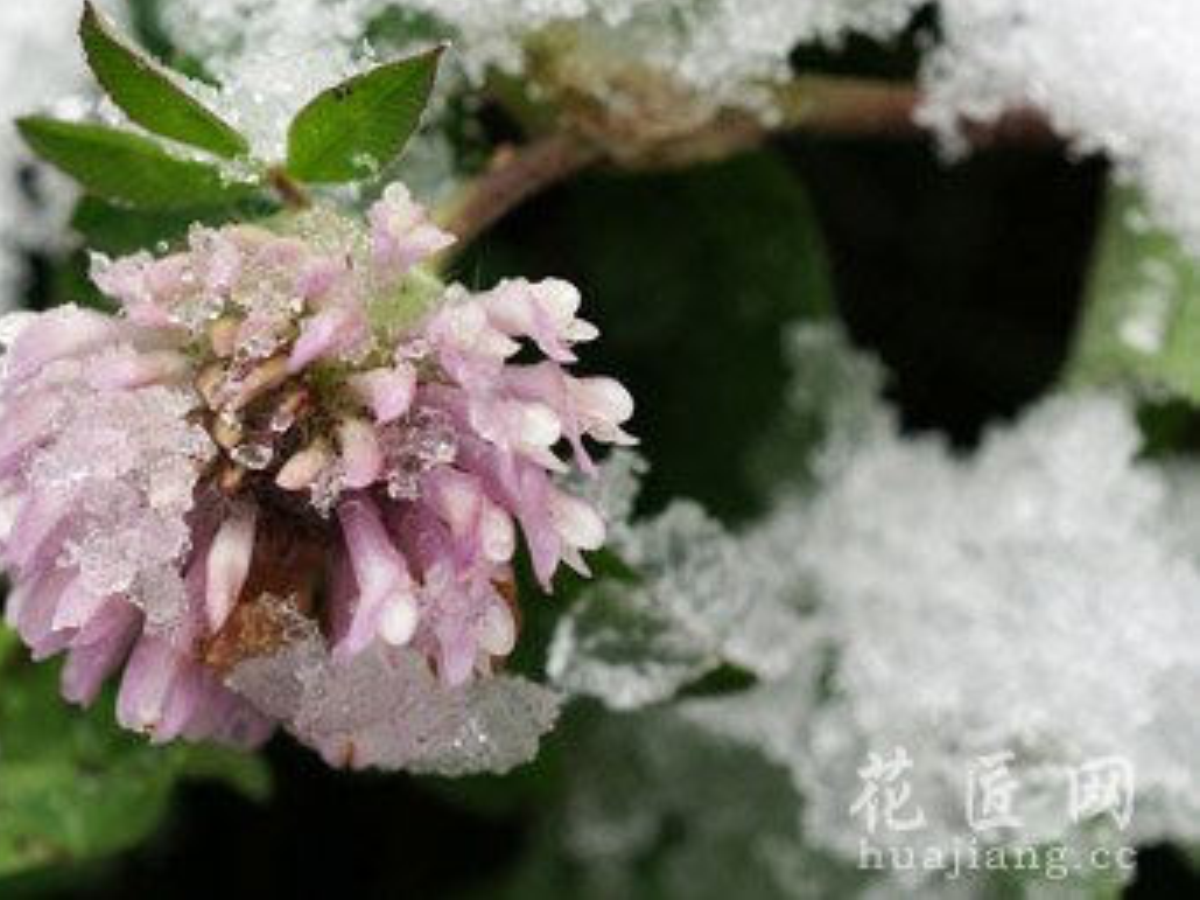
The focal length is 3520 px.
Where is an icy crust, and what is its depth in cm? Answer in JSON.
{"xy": [397, 709], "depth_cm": 14.0}
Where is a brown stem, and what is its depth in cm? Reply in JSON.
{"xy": [704, 141], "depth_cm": 16.5}
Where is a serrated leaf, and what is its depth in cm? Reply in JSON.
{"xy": [127, 166], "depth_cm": 14.9}
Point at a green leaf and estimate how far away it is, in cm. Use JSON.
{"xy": [43, 761], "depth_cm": 16.6}
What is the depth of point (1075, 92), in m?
0.162
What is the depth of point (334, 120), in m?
0.143
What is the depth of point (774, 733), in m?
0.170
